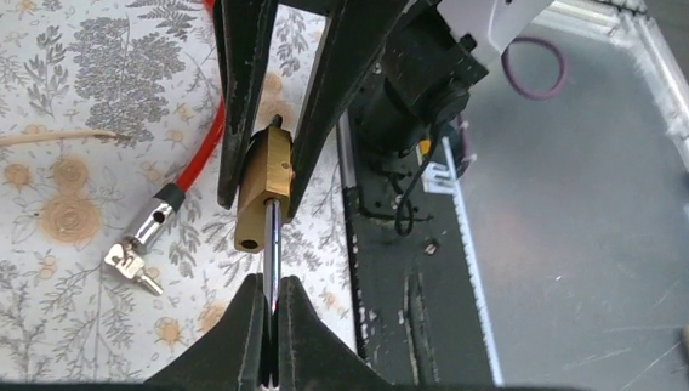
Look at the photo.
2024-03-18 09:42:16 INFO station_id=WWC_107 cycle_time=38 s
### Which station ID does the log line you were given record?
WWC_107

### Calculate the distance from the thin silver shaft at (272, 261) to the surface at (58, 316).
28.8 centimeters

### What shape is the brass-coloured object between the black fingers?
It is a small block with flat sides, roughly like a rectangular box.

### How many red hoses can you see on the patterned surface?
Just one.

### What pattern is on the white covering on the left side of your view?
Grey and tan leaves and flowers.

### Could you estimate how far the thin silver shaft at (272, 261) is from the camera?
13.6 centimeters

